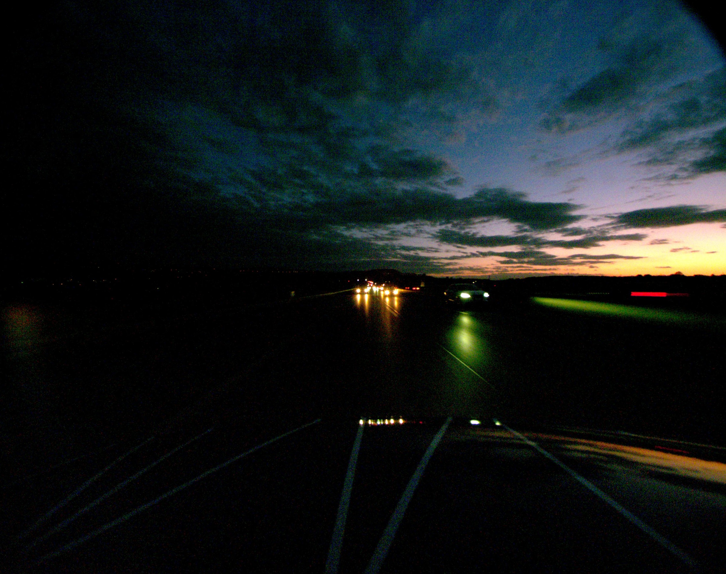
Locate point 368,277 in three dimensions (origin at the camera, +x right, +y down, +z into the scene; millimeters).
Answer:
(1064, -3180, 65678)

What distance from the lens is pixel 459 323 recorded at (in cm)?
1081

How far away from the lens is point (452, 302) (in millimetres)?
19244

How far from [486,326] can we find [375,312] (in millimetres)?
7944

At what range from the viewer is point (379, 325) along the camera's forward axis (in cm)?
1093

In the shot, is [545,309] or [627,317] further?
[545,309]

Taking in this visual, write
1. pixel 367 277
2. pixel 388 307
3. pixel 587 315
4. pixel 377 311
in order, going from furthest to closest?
1. pixel 367 277
2. pixel 388 307
3. pixel 377 311
4. pixel 587 315

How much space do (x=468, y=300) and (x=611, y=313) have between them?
935 cm

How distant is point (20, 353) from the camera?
453 cm

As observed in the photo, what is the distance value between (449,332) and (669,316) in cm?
671

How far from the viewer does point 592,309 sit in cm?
1073

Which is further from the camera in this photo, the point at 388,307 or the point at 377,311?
the point at 388,307

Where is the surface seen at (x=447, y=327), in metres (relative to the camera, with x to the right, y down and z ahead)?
(3.23, 1.48, 9.94)

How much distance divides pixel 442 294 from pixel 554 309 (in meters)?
8.50

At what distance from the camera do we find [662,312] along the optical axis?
8.20 metres

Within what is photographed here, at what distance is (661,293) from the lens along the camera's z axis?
19565 mm

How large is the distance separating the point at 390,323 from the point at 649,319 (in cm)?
894

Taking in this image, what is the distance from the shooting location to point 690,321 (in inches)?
295

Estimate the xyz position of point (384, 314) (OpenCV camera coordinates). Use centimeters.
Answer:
(116, 146, 1491)

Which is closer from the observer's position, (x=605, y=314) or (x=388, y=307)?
(x=605, y=314)

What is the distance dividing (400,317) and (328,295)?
94.3 feet

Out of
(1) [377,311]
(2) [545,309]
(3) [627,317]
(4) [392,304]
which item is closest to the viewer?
(3) [627,317]

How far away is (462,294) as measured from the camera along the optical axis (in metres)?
19.2
